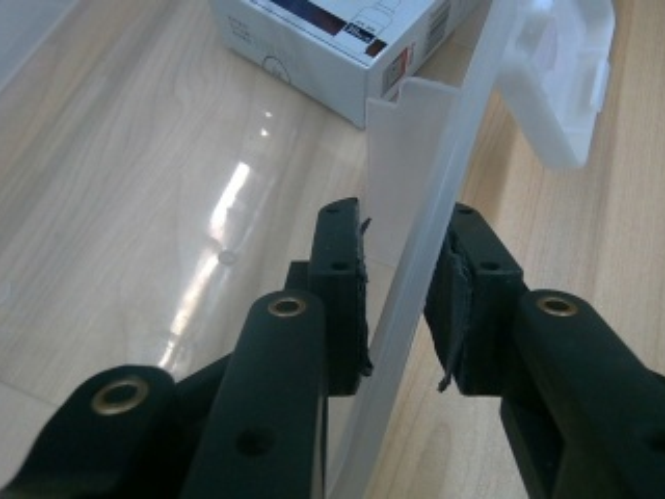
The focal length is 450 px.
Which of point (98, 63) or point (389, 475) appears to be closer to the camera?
point (389, 475)

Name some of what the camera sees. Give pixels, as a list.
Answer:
- wall (422,208)

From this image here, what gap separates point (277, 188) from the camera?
19.5cm

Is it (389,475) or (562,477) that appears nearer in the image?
(562,477)

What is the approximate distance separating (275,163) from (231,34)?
0.226 feet

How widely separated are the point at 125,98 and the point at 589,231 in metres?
0.216

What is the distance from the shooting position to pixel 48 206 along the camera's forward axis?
19.8 centimetres

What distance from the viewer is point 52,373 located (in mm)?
172

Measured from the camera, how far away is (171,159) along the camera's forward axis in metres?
0.203

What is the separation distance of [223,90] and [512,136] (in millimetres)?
136

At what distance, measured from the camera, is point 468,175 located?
0.191 meters

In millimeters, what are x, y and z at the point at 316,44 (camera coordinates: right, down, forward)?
(-6, -82, 181)

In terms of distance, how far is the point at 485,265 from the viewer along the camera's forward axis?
79 mm

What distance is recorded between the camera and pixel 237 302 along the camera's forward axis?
0.176 metres

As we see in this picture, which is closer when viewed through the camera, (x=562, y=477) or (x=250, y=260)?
(x=562, y=477)

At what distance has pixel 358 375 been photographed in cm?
8.4

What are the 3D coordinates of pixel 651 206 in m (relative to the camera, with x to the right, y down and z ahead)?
(0.135, -0.018, 0.181)

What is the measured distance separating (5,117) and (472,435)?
9.63 inches
